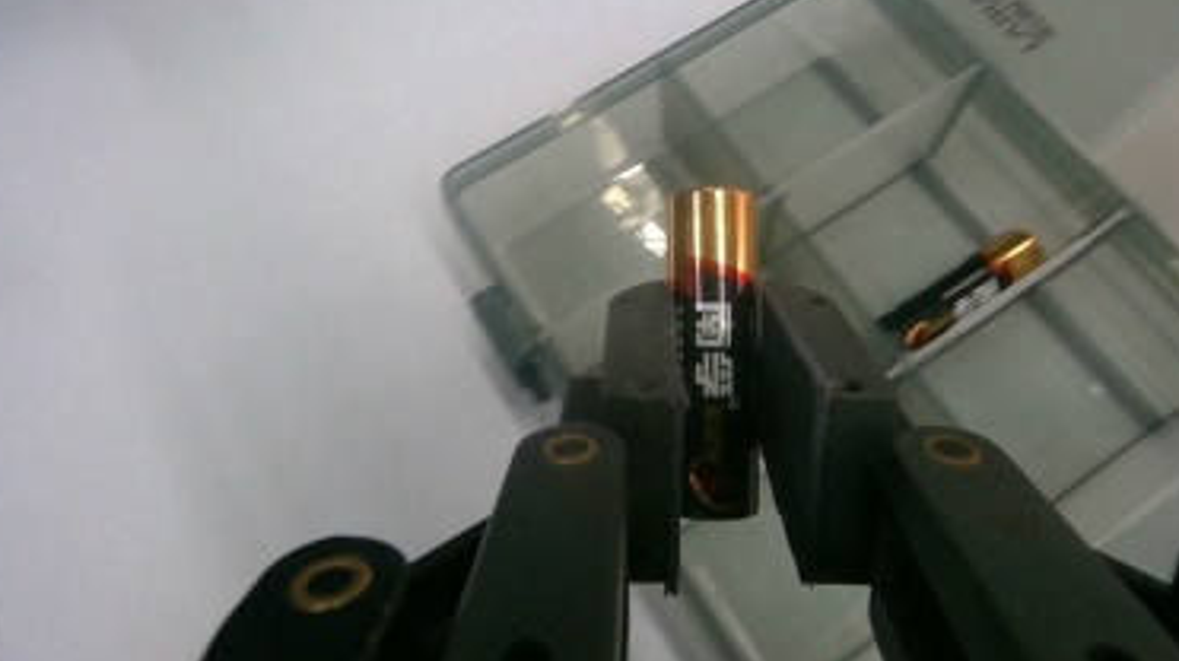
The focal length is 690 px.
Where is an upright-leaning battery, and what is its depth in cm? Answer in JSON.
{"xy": [713, 243], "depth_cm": 9.3}
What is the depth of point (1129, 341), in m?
0.184
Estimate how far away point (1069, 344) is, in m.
0.185
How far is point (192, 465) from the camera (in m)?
0.191
